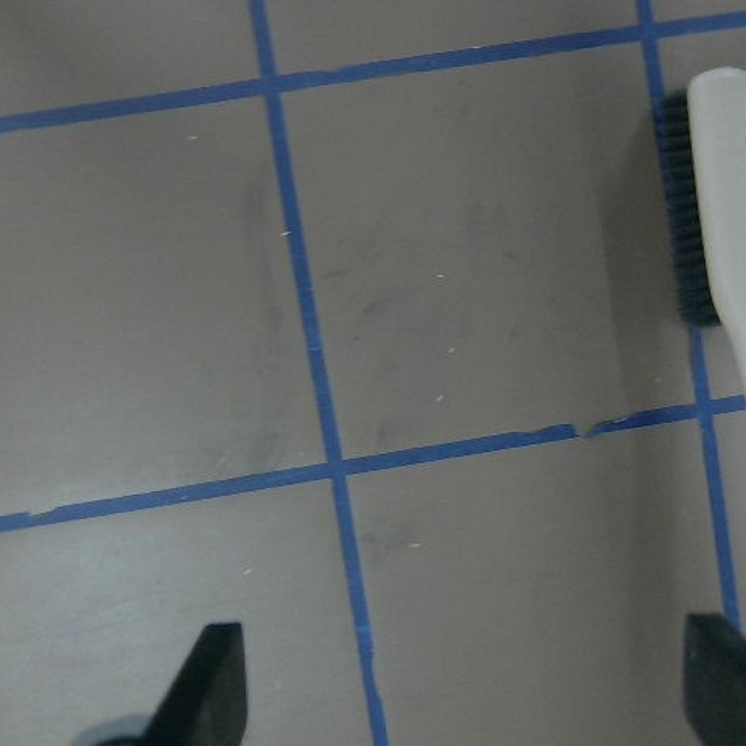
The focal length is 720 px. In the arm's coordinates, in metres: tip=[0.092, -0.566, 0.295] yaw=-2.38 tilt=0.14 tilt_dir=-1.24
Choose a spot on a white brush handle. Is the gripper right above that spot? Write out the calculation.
White brush handle: pixel (732, 193)
Going straight down, the gripper lands at: (403, 478)
Offset right in the image ≈ 0.189 m
Offset up in the image ≈ 0.163 m
Image right, in the arm's axes = (cos(yaw), sin(yaw)) = (cos(-2.38), sin(-2.38)) = (-0.724, -0.690)
Image up, in the arm's axes = (-sin(yaw), cos(yaw)) = (0.690, -0.724)
Move = offset right × image right + offset up × image up = 0.189 × (-0.724, -0.690) + 0.163 × (0.690, -0.724) = (-0.024, -0.248) m
Goal = tip + move = (0.092, -0.566) + (-0.024, -0.248) = (0.068, -0.814) m
Length of the move = √((-0.024)² + (-0.248)²) = 0.249 m
Lined up (within 0.02 m)? 0.249 ≥ 0.02, so no
